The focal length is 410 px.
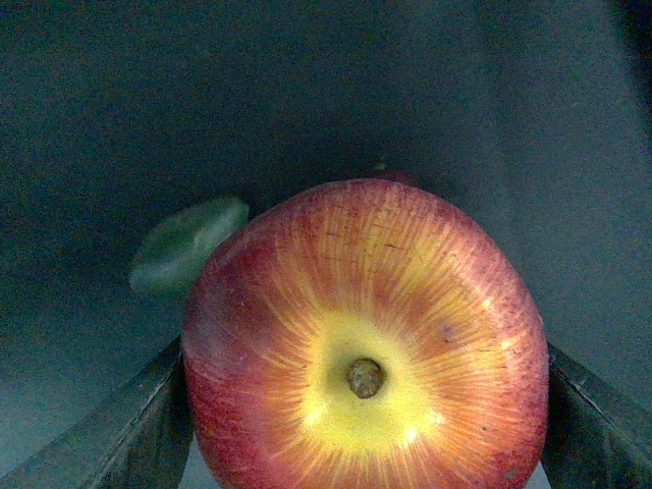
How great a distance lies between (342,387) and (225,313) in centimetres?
2.4

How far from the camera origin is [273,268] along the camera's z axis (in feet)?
0.220

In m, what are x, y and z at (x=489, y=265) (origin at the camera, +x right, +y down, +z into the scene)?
(0.027, 0.003, 0.068)

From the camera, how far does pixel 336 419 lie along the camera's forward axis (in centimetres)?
6.8

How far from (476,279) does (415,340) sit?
1.4 centimetres

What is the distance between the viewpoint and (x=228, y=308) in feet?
0.225

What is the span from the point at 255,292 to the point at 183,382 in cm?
2.7

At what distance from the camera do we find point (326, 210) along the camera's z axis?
69mm

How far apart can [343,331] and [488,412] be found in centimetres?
2.6

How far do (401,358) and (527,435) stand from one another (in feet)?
0.080

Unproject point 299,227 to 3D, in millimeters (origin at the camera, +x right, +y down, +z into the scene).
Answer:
(-5, -4, 68)

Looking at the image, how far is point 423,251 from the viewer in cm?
6.5

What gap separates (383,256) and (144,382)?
4.9 centimetres

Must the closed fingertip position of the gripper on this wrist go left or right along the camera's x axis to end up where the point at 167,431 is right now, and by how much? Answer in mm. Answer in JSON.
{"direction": "left", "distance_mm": 37}

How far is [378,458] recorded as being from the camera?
6.6 cm

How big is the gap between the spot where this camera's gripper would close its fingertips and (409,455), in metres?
0.037

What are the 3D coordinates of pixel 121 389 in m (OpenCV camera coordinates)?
(-0.037, 0.025, 0.073)

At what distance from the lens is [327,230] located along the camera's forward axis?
0.067 meters

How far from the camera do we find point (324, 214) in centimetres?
6.9

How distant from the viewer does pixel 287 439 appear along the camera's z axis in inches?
2.64

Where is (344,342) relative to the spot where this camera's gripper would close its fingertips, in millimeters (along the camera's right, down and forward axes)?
(-5, -7, -32)
